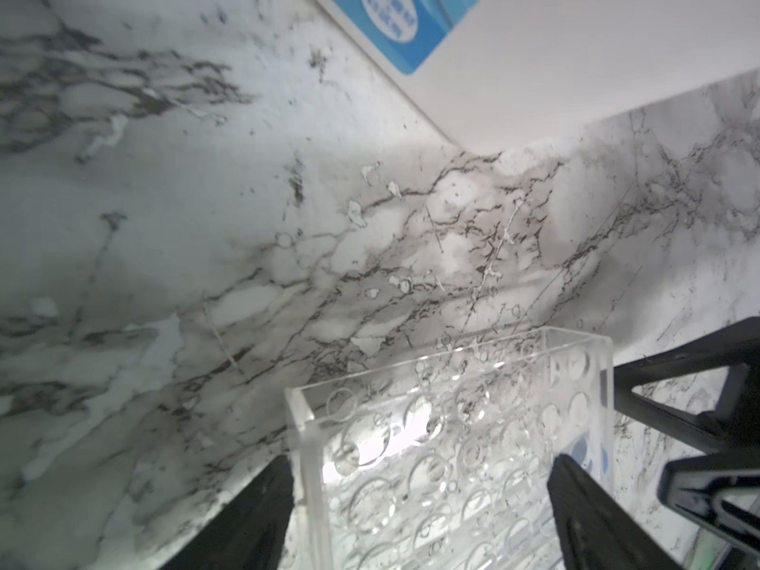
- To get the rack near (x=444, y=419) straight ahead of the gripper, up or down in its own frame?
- down
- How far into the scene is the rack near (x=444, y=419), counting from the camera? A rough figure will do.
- roughly 14 centimeters
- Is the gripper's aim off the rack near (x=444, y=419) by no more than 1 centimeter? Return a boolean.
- false
